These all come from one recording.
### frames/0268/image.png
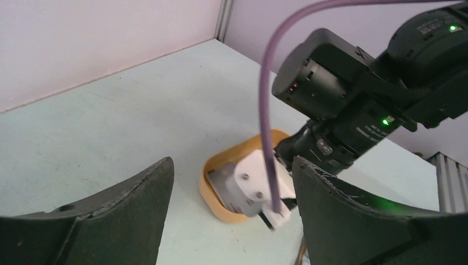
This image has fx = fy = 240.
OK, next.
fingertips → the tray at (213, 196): 19.6 centimetres
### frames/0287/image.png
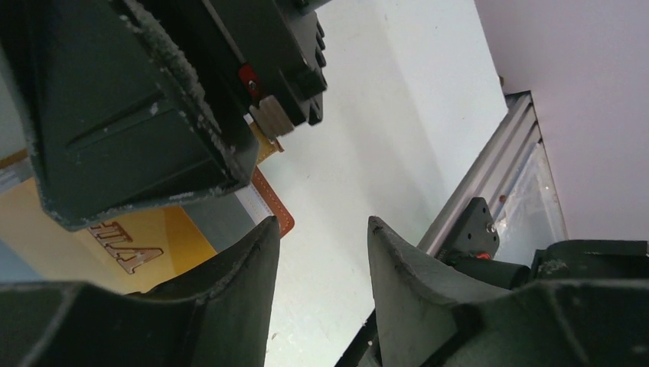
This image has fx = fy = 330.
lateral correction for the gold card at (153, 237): left
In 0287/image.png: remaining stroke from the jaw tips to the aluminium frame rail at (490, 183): 15.4 centimetres
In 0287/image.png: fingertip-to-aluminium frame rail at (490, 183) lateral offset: right: 18.7 centimetres
